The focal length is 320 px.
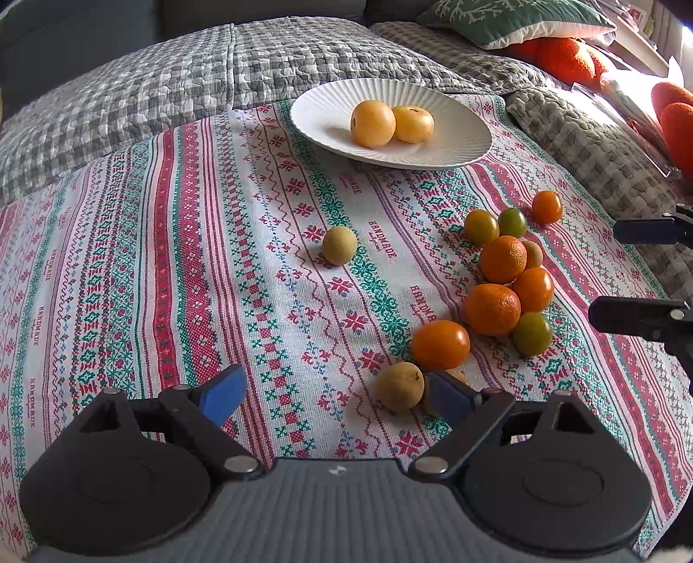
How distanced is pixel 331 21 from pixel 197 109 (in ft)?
1.755

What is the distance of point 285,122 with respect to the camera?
342 millimetres

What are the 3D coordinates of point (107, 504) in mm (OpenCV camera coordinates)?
(-40, 36, 36)

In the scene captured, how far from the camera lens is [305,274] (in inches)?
8.63

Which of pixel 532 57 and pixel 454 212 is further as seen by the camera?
pixel 532 57

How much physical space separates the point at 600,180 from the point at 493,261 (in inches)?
10.93

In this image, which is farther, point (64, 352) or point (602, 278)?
point (602, 278)

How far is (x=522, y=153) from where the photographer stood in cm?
33.5

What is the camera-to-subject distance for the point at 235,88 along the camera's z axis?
343mm

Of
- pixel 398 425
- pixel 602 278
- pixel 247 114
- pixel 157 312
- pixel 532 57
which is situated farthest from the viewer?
pixel 532 57

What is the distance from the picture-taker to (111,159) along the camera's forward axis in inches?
11.81

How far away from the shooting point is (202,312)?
19.9 centimetres

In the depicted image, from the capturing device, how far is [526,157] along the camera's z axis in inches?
12.98

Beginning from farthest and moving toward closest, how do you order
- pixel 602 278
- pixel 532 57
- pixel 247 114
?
pixel 532 57, pixel 247 114, pixel 602 278

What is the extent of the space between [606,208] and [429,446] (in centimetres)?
37.9

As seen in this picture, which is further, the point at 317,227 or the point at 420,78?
the point at 420,78

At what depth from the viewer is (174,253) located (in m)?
0.229

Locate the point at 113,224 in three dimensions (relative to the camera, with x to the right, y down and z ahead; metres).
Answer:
(-0.216, -0.070, 0.252)

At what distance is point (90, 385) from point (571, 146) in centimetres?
58.7

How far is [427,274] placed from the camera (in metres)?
0.232

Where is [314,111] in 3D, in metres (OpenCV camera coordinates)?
(-0.024, -0.199, 0.307)

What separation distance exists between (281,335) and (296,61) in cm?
38.3

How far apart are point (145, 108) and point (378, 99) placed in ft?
0.984
